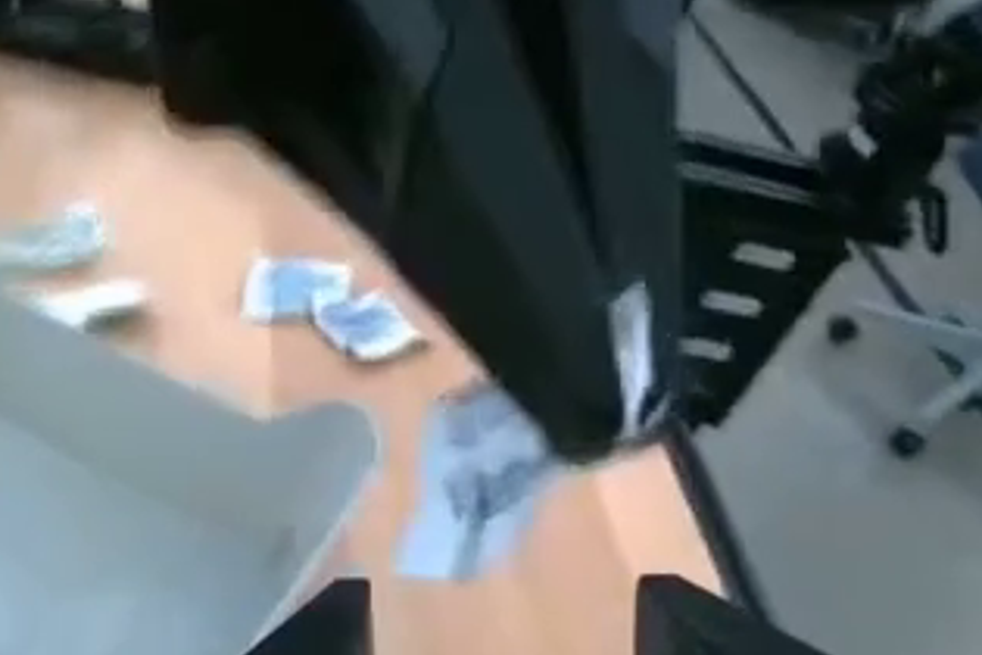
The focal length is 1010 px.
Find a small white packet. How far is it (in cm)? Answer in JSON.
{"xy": [294, 285], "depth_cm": 47.3}
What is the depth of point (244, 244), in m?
0.492
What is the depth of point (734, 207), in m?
0.676
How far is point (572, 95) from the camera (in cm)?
10.2
